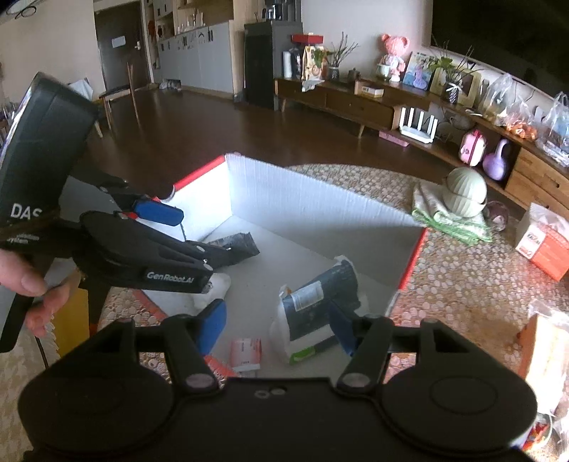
Of the patterned cloth @ <459, 284> and the small pink packet @ <245, 354>, the one nearer the lens is the small pink packet.
Seen from the camera, the black snack packet @ <237, 251> lies at a depth of 33.1 cm.
The spot at pixel <355, 226> appears at a camera distance of 29.3 cm.
By my estimate, the spot at pixel <455, 128> is 138.1 cm from the camera.
By my estimate, the spot at pixel <296, 353> is 23.6 cm from the camera.
Of the spot at pixel <312, 228> and the spot at pixel <251, 71>, the one nearer the lens is the spot at pixel <312, 228>.
